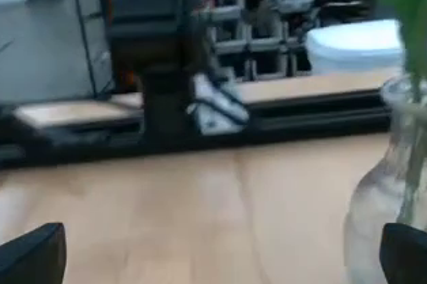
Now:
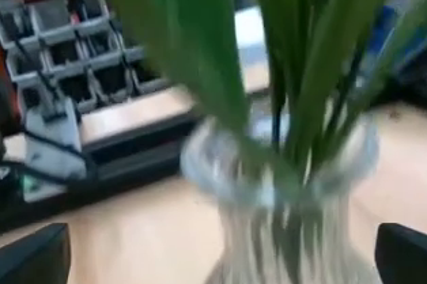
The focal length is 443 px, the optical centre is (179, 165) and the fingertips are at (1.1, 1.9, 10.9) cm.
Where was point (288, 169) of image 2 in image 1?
out of view
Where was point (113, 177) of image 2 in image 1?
[270, 129]
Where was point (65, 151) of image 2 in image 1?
[236, 103]
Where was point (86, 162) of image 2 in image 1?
[249, 114]
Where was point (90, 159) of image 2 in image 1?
[251, 113]
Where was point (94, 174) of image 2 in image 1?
[256, 124]
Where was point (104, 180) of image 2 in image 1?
[263, 129]
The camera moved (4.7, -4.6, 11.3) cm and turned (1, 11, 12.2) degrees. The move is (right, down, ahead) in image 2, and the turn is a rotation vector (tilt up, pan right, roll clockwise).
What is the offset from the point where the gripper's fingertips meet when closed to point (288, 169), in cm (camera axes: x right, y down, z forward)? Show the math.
In image 1: out of view, so can't triangulate
Depth ≈ 11.2 cm
Right of the camera = (x - centre x) · depth / focal length = (288 - 179) · 11.2 / 443 = 2.8 cm
Down from the camera = (y - centre y) · depth / focal length = (169 - 165) · 11.2 / 443 = 0.1 cm
From the fingertips = (right, down, depth) - fingertips = (2.8, 0.1, 11.2) - (1.1, 1.9, 10.9) = (1.7, -1.8, 0.3) cm
Is that point where the fingertips would close? maybe
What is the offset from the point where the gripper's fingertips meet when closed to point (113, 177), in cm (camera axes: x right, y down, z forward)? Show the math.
In image 1: (270, 129)
Lens distortion: small
Without the rotation = (270, 129) rotated by (-1, -11, -12.2) degrees = (176, 128)
Disparity in x = 176 - 113 = 63 px
Pixels from centre = 176 - 179 = -3 px
Depth = (focal length · move right - pixels from centre · move ahead) / disparity = (443 · 4.7 - (-3) · 11.3) / 63 = (2082.1 - (-33.9)) / 63 = 2116 / 63 = 33.6 cm
Right of the camera = (x - centre x) · depth / focal length = (113 - 179) · 33.6 / 443 = -5.0 cm
Down from the camera = (y - centre y) · depth / focal length = (177 - 165) · 33.6 / 443 = 0.9 cm
From the fingertips = (right, down, depth) - fingertips = (-5.0, 0.9, 33.6) - (1.1, 1.9, 10.9) = (-6.1, -1.0, 22.7) cm
Is that point where the fingertips would close? no
